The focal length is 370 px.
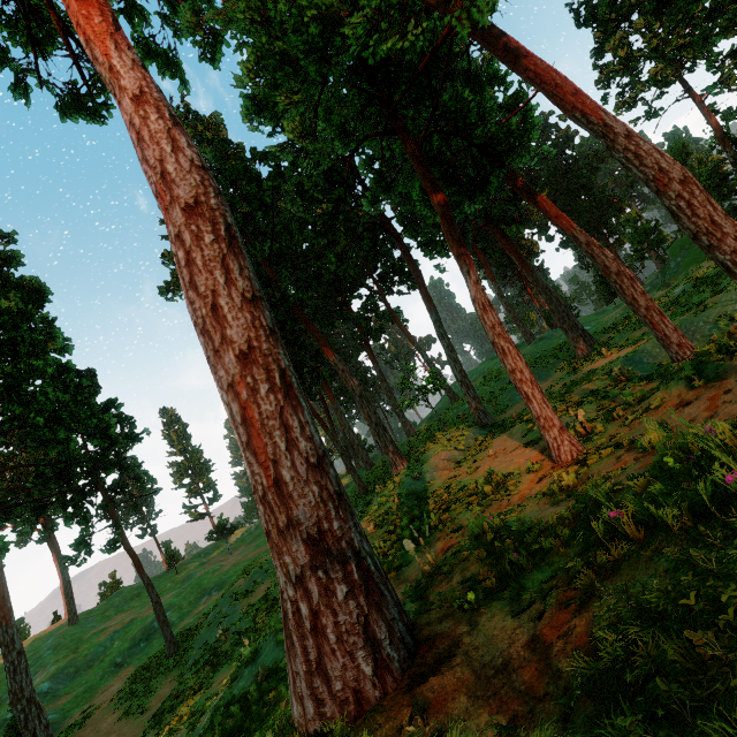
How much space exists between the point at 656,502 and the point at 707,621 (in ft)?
5.72

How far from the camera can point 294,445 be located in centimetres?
459

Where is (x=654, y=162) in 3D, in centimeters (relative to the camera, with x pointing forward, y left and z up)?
(718, -558, 401)

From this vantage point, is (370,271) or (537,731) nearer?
(537,731)

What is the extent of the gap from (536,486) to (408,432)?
3063cm

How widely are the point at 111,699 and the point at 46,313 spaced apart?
84.2 feet

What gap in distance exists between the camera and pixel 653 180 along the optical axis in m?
7.28

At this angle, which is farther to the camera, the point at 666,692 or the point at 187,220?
the point at 187,220

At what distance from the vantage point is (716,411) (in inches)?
262

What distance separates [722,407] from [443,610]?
630cm

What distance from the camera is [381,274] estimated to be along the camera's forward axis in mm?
41406

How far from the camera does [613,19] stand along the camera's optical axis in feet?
118

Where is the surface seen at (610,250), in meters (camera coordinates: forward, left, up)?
(58.69, -38.61, 18.80)

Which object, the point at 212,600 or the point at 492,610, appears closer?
the point at 492,610

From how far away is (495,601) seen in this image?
13.6ft

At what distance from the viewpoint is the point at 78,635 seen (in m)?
38.2

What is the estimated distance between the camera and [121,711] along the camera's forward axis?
2241 cm

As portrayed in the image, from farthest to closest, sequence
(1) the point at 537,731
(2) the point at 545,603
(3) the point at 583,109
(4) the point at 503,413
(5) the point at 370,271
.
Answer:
(5) the point at 370,271 → (4) the point at 503,413 → (3) the point at 583,109 → (2) the point at 545,603 → (1) the point at 537,731

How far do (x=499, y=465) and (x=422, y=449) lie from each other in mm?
9943

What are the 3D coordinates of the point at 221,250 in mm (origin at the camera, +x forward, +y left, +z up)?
(5379, 2143, 1723)

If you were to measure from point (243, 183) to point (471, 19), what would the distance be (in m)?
34.9

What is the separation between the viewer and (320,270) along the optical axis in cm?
3806

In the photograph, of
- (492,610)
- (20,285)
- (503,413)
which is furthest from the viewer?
(503,413)
